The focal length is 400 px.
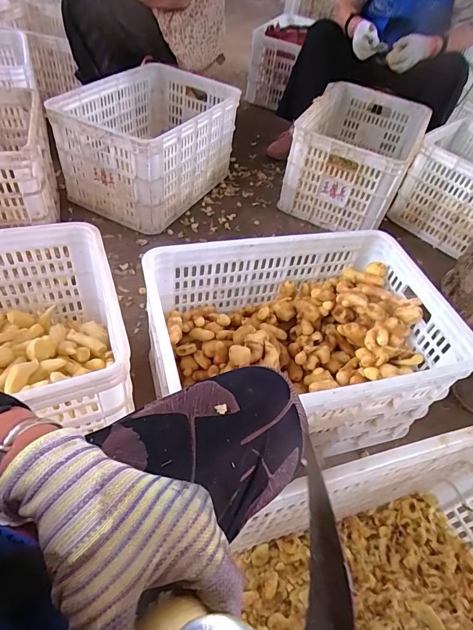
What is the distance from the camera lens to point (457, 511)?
2.254ft

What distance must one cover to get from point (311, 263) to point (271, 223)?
0.532 meters

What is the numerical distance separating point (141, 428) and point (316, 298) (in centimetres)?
57.1

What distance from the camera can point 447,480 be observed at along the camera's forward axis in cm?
68.4

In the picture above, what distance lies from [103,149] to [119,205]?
154 mm

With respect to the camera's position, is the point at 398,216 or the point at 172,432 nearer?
the point at 172,432

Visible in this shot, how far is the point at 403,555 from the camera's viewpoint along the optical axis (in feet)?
2.184

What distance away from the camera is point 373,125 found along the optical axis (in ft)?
4.992

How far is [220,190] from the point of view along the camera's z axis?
1.358 metres

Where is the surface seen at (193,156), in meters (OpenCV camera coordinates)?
(-0.129, -0.475, 1.185)

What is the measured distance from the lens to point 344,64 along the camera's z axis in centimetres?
144.8

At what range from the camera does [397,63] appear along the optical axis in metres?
1.317

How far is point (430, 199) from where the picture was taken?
4.252ft

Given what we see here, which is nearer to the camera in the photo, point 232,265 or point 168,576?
point 168,576

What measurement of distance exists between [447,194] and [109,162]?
3.372 feet

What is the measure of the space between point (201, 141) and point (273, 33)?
1.092 m

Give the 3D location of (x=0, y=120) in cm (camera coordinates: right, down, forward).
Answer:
(-67.8, -56.1, 114.0)

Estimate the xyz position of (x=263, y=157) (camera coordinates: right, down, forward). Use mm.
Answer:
(107, -626, 1577)

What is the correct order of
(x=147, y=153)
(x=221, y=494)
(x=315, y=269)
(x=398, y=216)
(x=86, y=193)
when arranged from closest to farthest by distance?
1. (x=221, y=494)
2. (x=315, y=269)
3. (x=147, y=153)
4. (x=86, y=193)
5. (x=398, y=216)

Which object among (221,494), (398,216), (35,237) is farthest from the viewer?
(398,216)

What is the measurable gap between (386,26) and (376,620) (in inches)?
69.35

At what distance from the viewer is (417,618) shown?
57.4 centimetres

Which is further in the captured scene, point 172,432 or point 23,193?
point 23,193
